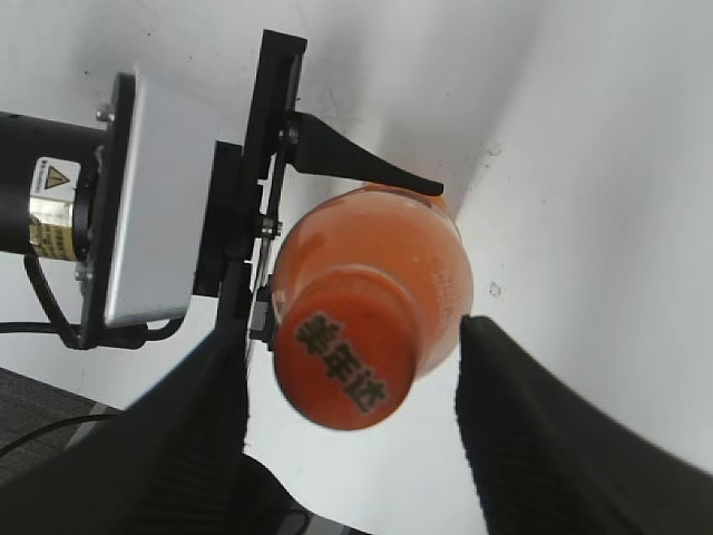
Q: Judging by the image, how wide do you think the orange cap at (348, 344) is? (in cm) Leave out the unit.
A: 2.9
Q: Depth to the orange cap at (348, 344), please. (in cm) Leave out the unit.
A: 11.0
